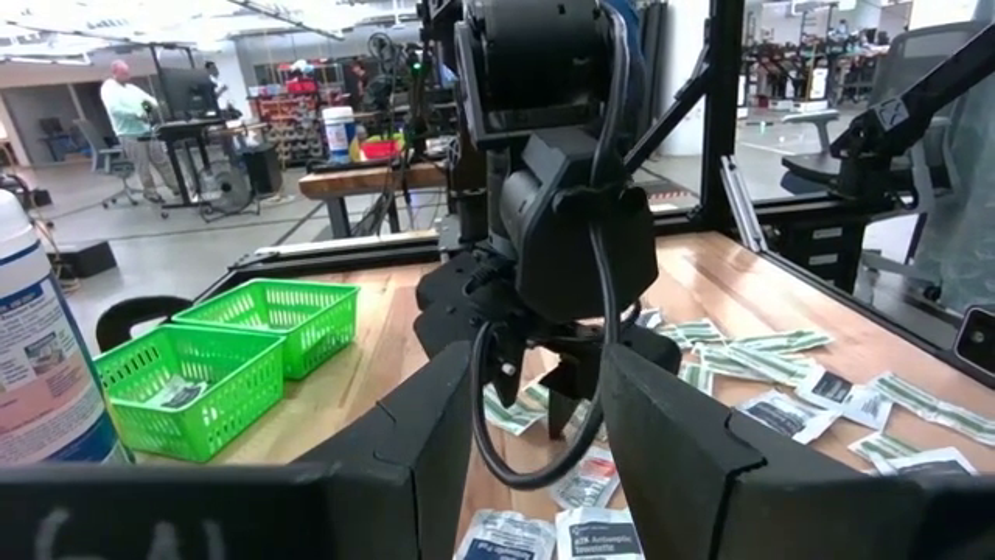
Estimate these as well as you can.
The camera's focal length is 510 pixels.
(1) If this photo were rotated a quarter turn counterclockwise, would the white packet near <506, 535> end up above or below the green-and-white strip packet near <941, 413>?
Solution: below
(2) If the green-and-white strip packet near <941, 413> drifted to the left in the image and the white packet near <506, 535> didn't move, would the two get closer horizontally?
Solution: yes
